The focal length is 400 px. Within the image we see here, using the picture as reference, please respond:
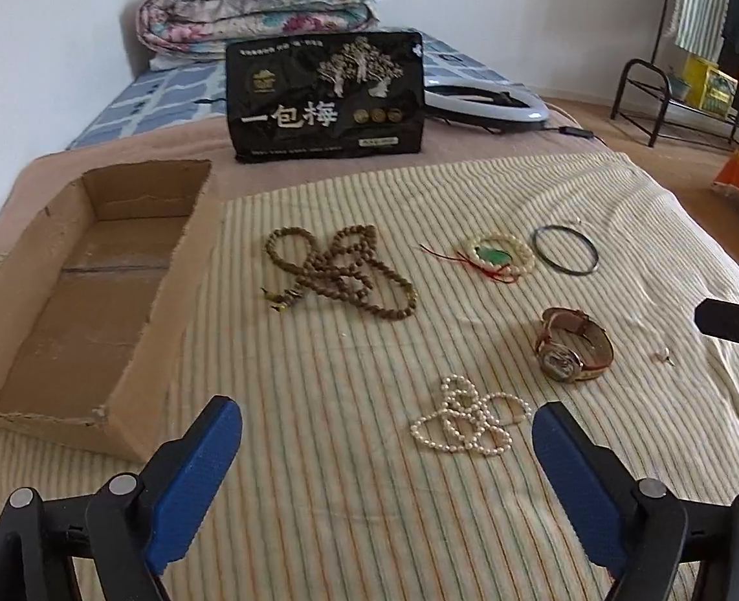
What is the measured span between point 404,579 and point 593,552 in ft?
0.46

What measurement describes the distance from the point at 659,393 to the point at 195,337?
0.35 meters

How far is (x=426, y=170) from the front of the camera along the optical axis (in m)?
0.43

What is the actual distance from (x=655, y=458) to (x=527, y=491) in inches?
4.01

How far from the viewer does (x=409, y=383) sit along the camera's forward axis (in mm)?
249

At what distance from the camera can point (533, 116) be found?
53.0 centimetres

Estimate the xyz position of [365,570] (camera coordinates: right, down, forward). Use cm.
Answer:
(-0.3, 13.9, 17.1)

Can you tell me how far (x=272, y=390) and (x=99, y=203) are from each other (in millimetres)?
292

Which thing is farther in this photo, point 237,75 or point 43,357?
point 237,75

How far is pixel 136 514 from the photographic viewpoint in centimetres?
6.2

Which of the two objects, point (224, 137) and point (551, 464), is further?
point (224, 137)

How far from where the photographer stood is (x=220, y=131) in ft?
1.70

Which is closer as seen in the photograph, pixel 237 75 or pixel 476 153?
pixel 237 75

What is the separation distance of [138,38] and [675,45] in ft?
8.04

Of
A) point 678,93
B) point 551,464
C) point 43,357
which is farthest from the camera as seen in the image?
point 678,93

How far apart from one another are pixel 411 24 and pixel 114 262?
163.9 centimetres

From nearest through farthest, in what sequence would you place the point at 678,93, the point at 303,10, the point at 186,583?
the point at 186,583, the point at 303,10, the point at 678,93

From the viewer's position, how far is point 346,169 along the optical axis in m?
0.44

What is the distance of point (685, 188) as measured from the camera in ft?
3.96

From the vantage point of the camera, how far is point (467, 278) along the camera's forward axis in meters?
0.32

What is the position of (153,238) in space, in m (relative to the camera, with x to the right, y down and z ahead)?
(-0.204, -0.057, 0.335)

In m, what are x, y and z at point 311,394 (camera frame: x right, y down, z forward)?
(-0.036, 0.058, 0.242)

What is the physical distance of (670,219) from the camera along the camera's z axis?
0.40 metres
